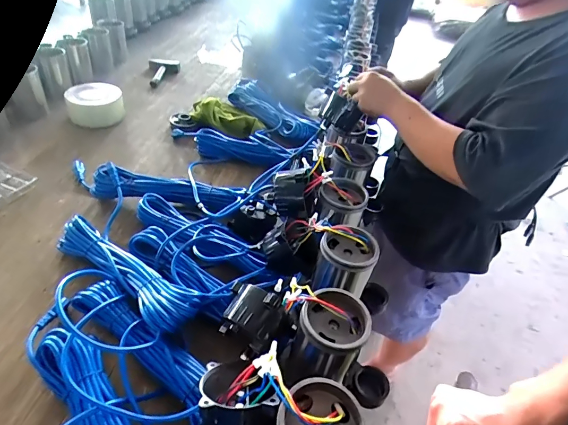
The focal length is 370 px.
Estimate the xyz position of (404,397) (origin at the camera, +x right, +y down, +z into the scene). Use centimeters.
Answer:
(46.2, 71.0, 143.1)

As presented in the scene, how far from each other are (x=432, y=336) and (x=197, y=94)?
4.724 ft

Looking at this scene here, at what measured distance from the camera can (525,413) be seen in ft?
1.144

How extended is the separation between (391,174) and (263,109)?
0.541 m

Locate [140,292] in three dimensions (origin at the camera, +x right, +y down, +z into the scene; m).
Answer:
(-0.230, 0.130, 0.600)

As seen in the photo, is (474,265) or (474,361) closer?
(474,265)

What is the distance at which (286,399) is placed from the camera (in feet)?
1.269

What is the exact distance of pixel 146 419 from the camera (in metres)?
0.489

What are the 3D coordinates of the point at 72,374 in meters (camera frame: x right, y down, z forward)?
(-0.291, 0.223, 0.513)

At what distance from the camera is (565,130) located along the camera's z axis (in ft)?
2.058

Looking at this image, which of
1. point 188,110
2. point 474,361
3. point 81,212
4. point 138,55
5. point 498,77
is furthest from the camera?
point 474,361

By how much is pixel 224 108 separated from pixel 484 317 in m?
1.560

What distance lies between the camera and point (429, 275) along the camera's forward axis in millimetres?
929

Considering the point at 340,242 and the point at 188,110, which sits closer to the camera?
the point at 340,242

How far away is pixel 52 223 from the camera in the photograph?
811 millimetres

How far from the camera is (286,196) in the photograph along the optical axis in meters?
0.687

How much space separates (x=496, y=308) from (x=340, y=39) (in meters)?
1.656

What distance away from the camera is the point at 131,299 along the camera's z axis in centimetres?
61.7

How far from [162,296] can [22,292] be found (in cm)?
27.2

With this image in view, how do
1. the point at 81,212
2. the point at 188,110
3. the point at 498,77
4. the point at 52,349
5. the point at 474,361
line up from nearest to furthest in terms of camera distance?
the point at 52,349, the point at 498,77, the point at 81,212, the point at 188,110, the point at 474,361

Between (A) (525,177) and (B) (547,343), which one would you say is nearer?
(A) (525,177)

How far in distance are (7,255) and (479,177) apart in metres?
0.887

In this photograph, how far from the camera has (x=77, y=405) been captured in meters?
0.497
